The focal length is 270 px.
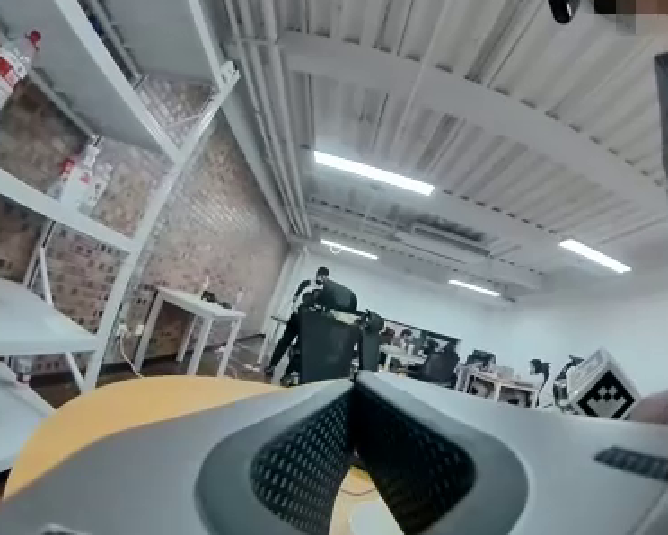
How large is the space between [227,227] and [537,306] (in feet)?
15.84

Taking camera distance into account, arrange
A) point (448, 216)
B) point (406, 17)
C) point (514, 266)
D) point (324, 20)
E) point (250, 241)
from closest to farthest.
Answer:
point (406, 17) < point (324, 20) < point (448, 216) < point (250, 241) < point (514, 266)

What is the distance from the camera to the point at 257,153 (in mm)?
2742

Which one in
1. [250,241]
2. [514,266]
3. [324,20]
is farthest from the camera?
[514,266]

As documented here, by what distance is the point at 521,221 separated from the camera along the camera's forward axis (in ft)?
9.86

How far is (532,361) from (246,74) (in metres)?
5.07

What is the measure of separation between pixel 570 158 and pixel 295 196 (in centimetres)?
313.6

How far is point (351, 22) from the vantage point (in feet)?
4.75

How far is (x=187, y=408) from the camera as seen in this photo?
1.560 ft

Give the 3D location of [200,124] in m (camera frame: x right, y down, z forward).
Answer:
(-0.596, -0.618, 1.041)

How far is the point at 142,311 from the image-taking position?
185.5cm

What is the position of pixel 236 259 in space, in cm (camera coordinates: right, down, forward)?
(-121.1, -9.2, 327.3)

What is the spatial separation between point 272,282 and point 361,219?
2.07 m

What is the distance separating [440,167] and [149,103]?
103.82 inches

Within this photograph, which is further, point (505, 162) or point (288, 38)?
point (505, 162)

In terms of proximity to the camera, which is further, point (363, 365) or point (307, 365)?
point (363, 365)

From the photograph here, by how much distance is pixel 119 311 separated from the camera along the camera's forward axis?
63.28 inches

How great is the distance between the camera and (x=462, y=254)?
381.6 cm

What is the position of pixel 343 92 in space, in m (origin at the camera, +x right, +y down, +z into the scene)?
(0.071, -1.531, 2.098)

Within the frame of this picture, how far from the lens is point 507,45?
47.50 inches

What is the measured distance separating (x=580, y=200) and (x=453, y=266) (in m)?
2.13

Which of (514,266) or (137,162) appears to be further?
(514,266)

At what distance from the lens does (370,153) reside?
284.4 centimetres
